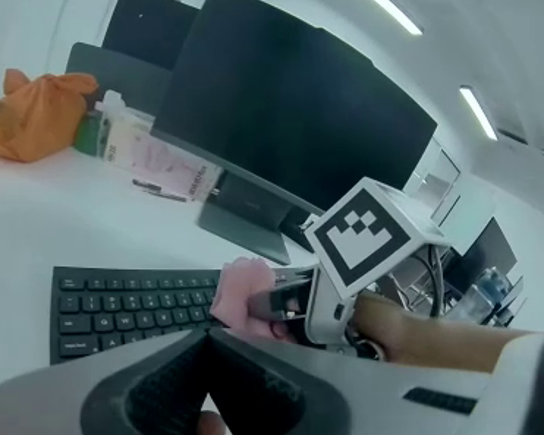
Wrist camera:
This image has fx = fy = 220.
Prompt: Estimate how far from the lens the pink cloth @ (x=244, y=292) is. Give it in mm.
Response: 252 mm

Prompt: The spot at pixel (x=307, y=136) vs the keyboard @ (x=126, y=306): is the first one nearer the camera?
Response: no

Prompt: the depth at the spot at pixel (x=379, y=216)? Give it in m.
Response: 0.150 m

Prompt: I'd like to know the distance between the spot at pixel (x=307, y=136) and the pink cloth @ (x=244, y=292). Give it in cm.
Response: 31.5 cm

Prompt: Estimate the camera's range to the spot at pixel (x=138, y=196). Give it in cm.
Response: 37.3 cm

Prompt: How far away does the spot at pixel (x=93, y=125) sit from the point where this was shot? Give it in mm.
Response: 374 mm

